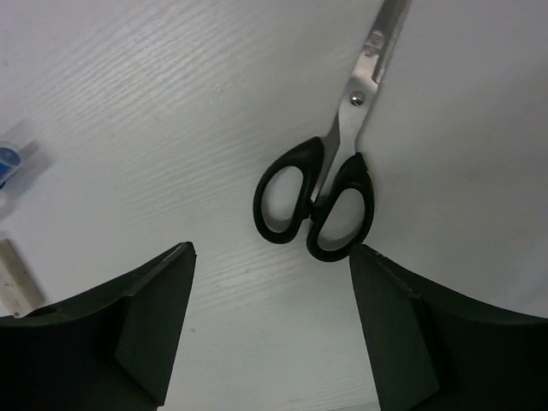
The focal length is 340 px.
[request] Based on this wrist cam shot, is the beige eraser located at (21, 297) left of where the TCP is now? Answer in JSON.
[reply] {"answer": true}
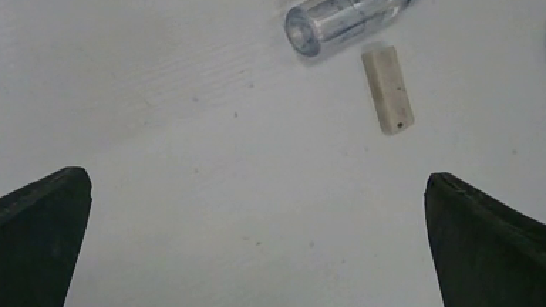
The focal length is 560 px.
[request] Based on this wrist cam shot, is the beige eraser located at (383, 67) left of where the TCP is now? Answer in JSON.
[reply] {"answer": false}
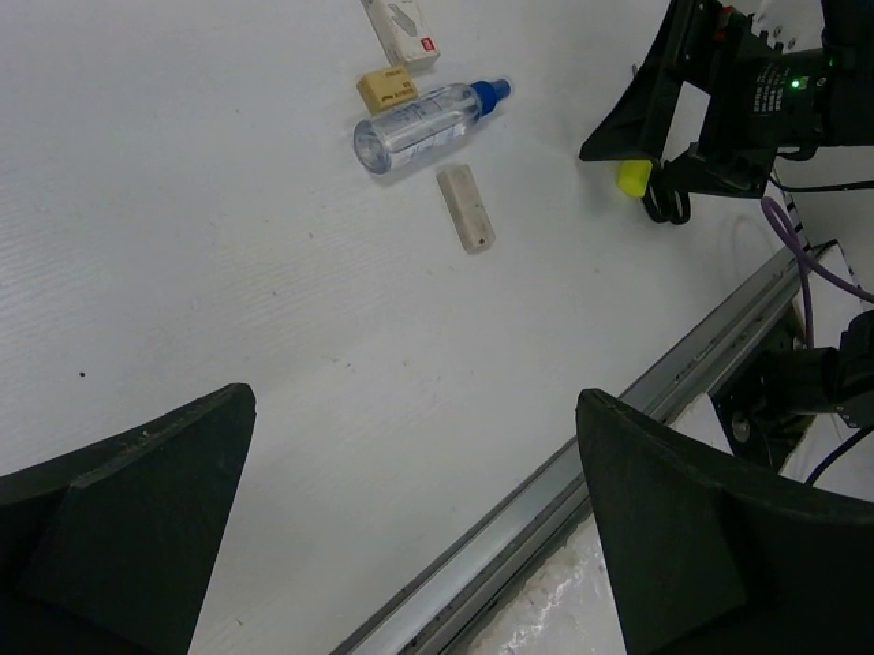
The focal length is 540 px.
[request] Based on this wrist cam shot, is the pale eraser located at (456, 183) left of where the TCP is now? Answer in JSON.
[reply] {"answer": false}
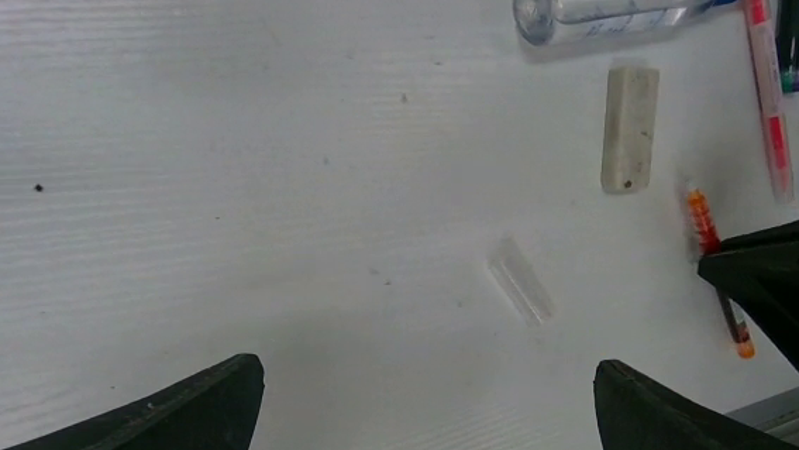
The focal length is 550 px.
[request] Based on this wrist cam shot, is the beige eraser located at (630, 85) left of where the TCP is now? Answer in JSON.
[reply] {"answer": false}
